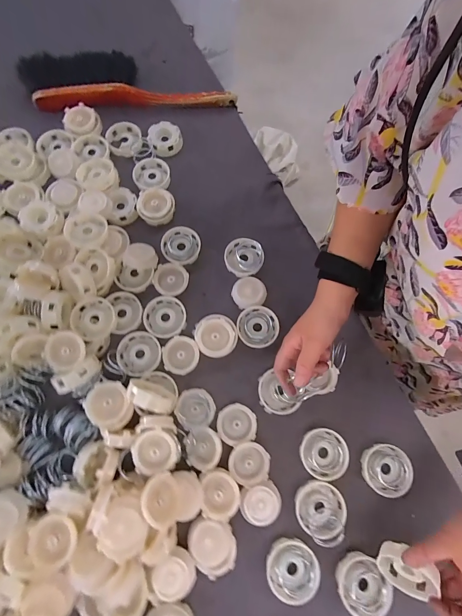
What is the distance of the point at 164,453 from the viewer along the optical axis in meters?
0.38

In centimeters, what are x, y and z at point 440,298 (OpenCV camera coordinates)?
(17.8, -0.8, 25.8)

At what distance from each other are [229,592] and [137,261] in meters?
0.45

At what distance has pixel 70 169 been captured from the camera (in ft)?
1.59

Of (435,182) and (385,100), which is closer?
(435,182)

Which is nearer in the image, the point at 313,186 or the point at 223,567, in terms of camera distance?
the point at 223,567

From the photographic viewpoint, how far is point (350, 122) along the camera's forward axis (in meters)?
0.29

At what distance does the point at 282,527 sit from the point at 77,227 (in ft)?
1.67

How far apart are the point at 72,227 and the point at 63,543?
401 mm

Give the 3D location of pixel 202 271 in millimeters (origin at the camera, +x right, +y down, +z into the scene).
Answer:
(-45, -58, 484)

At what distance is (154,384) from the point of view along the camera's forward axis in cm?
42.2

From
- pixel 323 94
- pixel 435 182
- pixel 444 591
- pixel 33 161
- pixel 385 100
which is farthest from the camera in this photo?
pixel 323 94

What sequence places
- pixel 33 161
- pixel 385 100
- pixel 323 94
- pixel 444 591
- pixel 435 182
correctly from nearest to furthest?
pixel 435 182, pixel 385 100, pixel 444 591, pixel 33 161, pixel 323 94

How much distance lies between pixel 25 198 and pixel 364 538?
0.69 meters

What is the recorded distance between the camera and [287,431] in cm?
41.5

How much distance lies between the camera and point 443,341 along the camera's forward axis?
0.902ft

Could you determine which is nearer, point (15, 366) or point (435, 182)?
point (435, 182)

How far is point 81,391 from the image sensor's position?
0.40 m

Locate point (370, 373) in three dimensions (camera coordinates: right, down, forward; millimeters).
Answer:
(202, 95, 438)

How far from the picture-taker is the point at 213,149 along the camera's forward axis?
517 millimetres

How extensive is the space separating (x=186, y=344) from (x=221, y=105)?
0.41m

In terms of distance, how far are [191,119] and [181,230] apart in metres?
0.20

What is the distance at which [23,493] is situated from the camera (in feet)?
1.19
